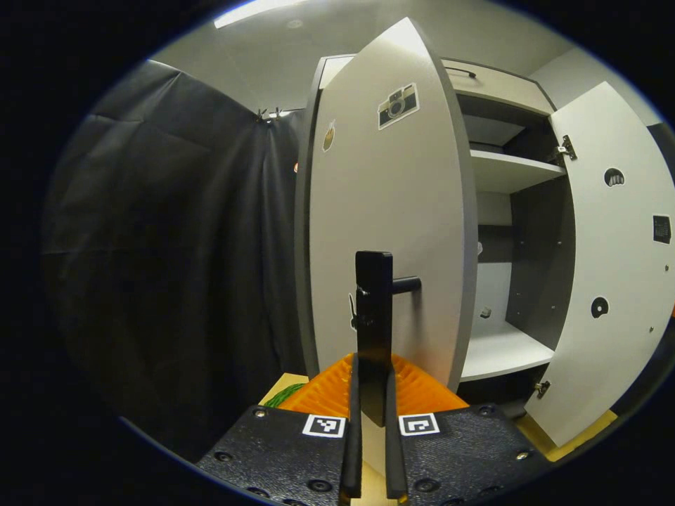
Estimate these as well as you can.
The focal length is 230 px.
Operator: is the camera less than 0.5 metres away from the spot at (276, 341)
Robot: yes
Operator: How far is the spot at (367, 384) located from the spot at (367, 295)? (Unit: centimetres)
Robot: around 6.0 centimetres
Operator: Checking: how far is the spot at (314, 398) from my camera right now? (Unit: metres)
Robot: around 0.081 metres
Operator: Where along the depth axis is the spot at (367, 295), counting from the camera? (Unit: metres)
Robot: around 0.102 metres
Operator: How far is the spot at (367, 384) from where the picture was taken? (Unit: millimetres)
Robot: around 105 millimetres
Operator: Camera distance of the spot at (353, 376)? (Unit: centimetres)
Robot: around 9.7 centimetres
